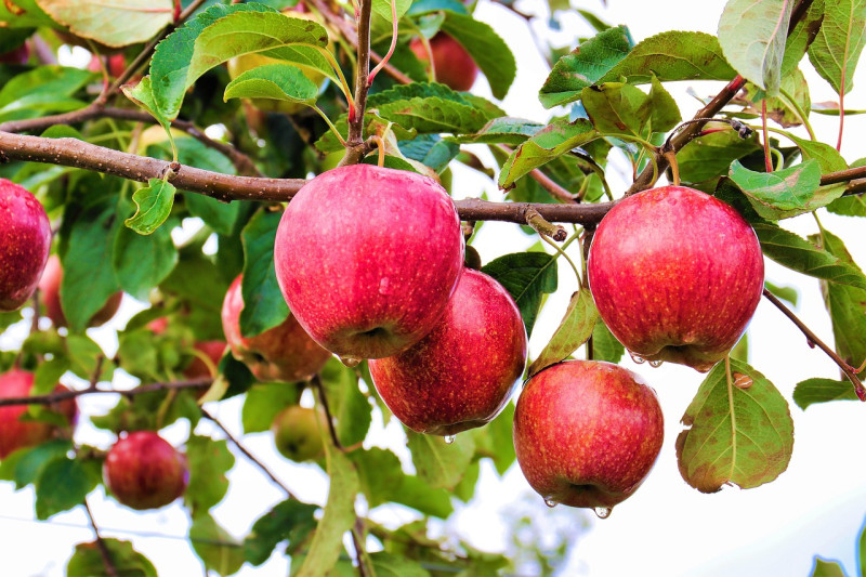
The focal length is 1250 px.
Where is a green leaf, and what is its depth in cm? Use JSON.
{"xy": [672, 60], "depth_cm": 52.0}
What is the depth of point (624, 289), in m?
0.503
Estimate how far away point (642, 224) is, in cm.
50.2
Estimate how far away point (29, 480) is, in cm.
89.1
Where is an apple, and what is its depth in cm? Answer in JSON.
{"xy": [369, 258], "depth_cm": 47.9}
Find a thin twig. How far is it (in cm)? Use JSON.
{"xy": [248, 454], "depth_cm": 90.7}
